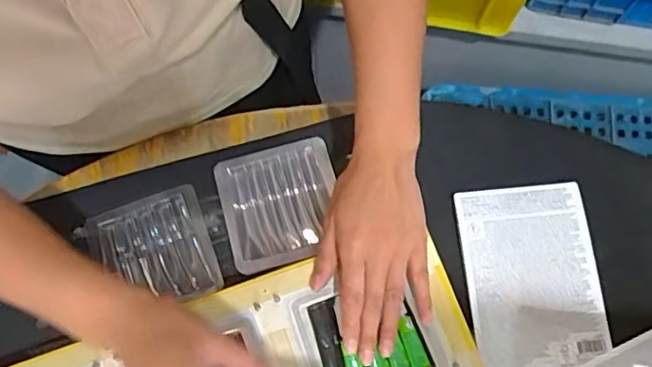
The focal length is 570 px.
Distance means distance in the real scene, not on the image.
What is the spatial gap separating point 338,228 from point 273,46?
0.621 ft

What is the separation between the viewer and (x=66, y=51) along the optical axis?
302 millimetres

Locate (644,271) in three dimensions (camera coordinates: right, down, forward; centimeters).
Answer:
(28.3, 7.9, 50.8)

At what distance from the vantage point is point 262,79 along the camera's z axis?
0.578 meters

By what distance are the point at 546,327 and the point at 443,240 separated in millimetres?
114

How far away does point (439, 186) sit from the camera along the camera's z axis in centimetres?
52.4

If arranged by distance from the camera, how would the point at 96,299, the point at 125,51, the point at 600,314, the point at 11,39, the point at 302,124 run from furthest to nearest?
the point at 302,124 > the point at 600,314 > the point at 96,299 > the point at 125,51 > the point at 11,39

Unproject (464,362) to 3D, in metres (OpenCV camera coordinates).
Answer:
(0.110, 0.142, 0.455)

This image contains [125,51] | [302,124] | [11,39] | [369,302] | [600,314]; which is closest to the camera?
[11,39]

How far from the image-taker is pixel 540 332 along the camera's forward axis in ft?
1.628

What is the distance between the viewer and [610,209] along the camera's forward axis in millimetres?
521

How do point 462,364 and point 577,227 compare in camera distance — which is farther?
point 577,227

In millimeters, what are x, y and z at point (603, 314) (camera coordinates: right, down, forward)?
(241, 113, 496)

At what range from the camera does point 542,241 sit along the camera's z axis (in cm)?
51.3

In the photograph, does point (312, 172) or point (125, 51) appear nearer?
point (125, 51)

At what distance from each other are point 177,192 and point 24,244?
0.160 m

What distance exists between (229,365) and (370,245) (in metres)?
0.141

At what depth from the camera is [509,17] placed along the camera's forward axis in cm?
74.2

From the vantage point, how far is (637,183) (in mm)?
532

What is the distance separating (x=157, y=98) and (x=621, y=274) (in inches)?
16.90

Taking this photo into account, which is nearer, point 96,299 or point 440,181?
point 96,299

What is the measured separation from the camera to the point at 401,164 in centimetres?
46.0

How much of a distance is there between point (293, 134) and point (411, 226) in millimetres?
148
